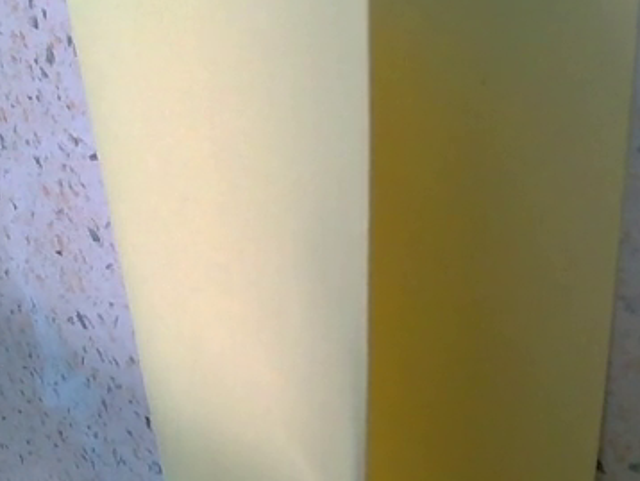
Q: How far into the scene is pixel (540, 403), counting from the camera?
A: Approximately 77 mm
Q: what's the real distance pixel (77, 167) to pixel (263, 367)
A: Approximately 61 mm
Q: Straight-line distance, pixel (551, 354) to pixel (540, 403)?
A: Approximately 6 mm
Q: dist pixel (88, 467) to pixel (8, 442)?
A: Approximately 65 mm
